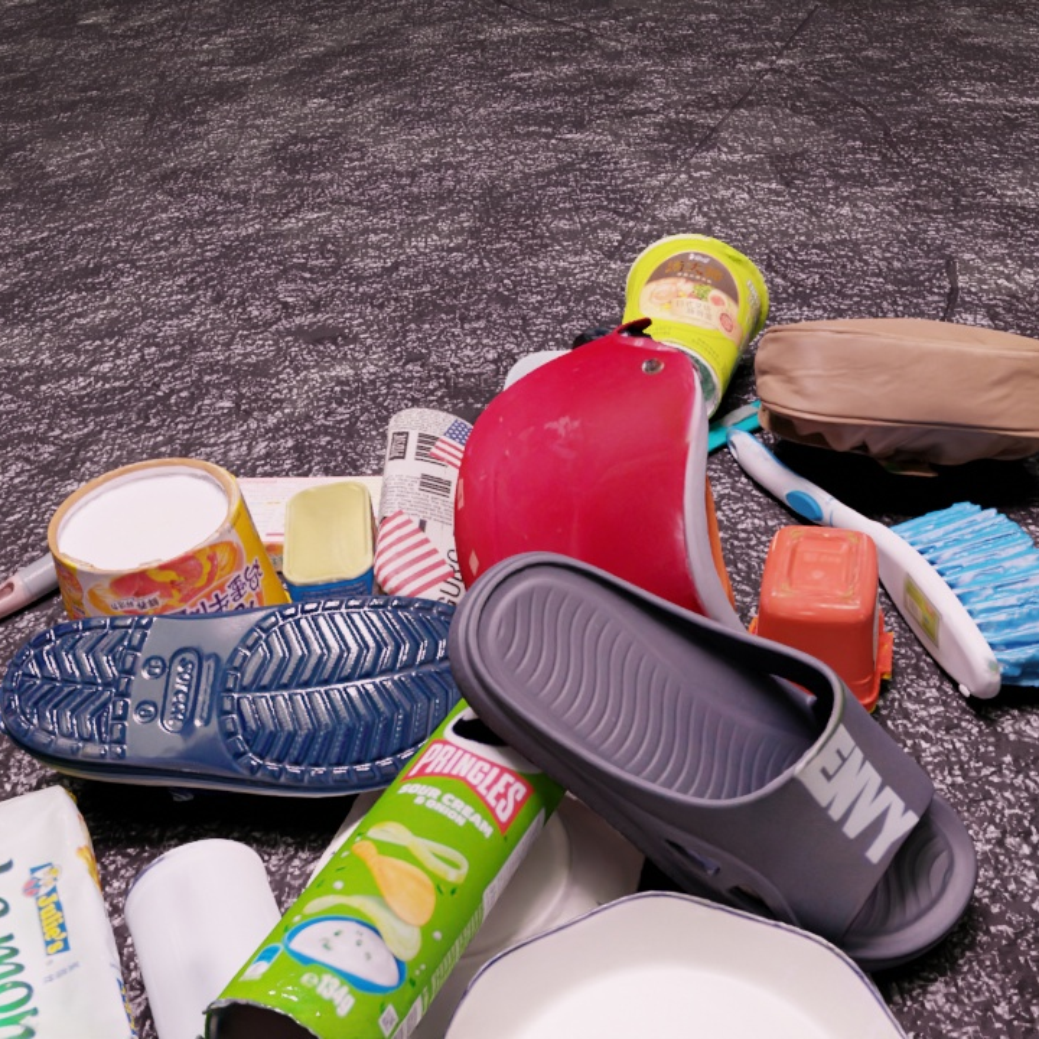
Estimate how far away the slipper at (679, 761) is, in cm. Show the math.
Edges: (495, 564), (946, 934)
Physical span across the line of sight ≈ 25.2 cm
Span in the image = √((946 − 495)² + (934 − 564)²) = 583 px
Focal length ≈ 1320 px
Distance = focal length × physical span ÷ span in the image = 1320 × 25.2 ÷ 583 = 57.1 cm
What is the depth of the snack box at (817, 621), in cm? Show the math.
Edges: (865, 534), (866, 709)
Physical span across the line of sight ≈ 9.8 cm
Span in the image = √((866 − 865)² + (709 − 534)²) = 175 px
Distance = focal length × physical span ÷ span in the image = 1320 × 9.8 ÷ 175 = 73.9 cm
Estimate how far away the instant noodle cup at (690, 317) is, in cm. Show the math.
Edges: (641, 252), (739, 361)
Physical span across the line of sight ≈ 10.8 cm
Span in the image = √((739 − 641)² + (361 − 252)²) = 147 px
Distance = focal length × physical span ÷ span in the image = 1320 × 10.8 ÷ 147 = 97.0 cm
